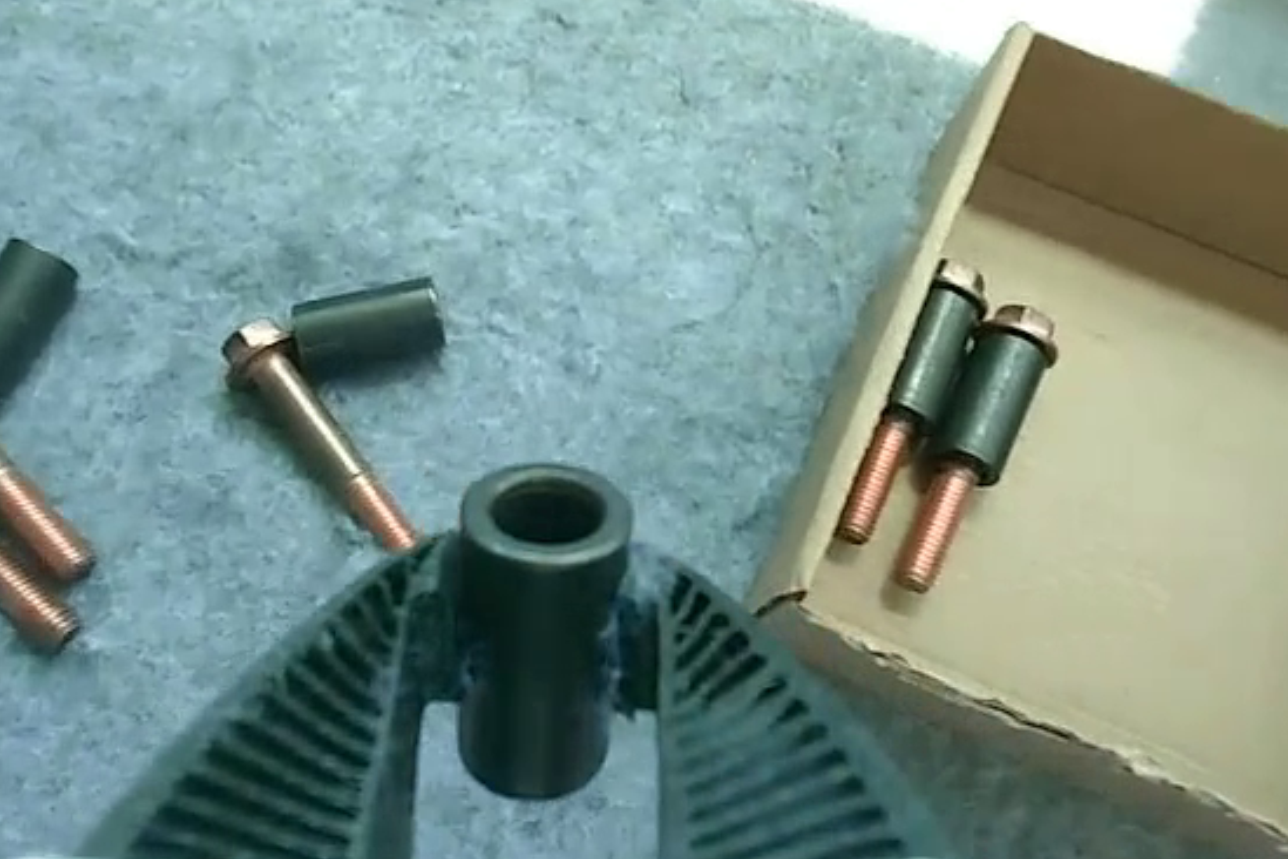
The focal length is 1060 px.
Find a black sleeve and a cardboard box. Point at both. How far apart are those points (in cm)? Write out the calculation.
Black sleeve: pixel (543, 653), depth ≈ 11.3 cm
Cardboard box: pixel (1169, 158), depth ≈ 26.7 cm
Offset in the image plane ≈ 17.1 cm
Depth offset = 26.7 - 11.3 = 15.4 cm
Total distance = sqrt(offset in the image plane^2 + depth offset^2) = sqrt(17.1^2 + 15.4^2) = 23.0 cm
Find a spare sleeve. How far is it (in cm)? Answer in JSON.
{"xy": [10, 313], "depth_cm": 24.6}
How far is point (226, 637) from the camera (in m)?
0.23
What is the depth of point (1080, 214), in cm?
29.0
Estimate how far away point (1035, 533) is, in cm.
25.5
